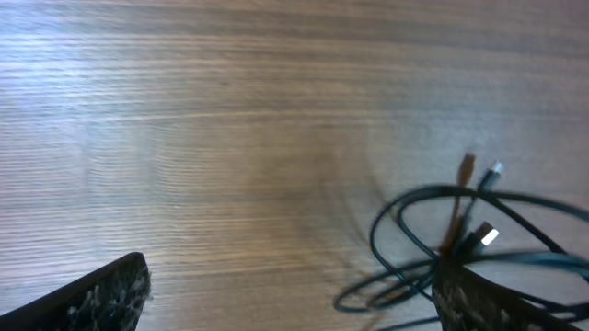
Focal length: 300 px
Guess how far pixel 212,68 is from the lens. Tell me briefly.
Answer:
Estimated at 17.2 cm.
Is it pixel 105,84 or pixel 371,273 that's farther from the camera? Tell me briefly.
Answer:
Probably pixel 371,273.
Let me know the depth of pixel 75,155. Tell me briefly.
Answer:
Maybe 17.2 cm.
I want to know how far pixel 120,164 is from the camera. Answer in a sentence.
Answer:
Pixel 120,164 sits about 17.7 cm away.
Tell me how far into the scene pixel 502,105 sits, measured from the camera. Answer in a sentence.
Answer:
I'd say 21.0 cm.
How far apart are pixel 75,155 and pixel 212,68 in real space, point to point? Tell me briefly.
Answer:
About 9.5 cm apart.
